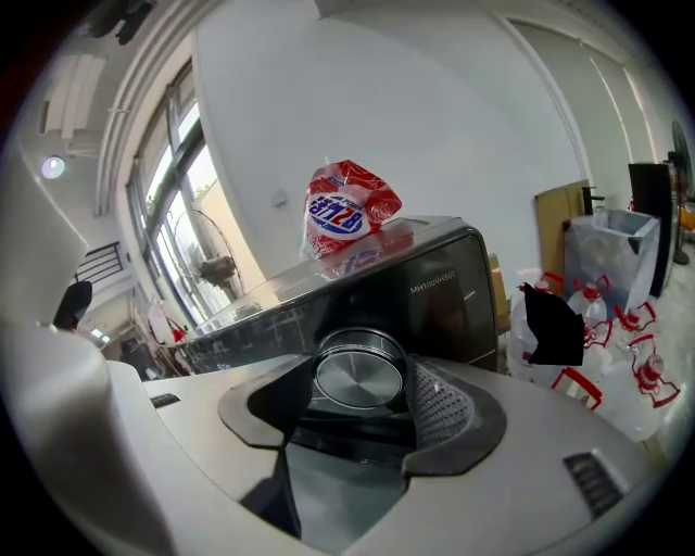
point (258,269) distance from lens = 124.5cm
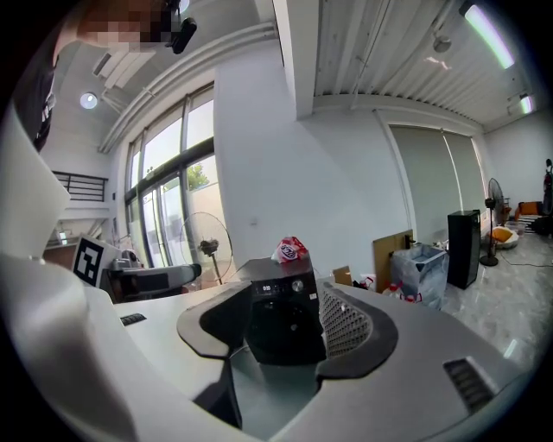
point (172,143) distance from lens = 207.4cm
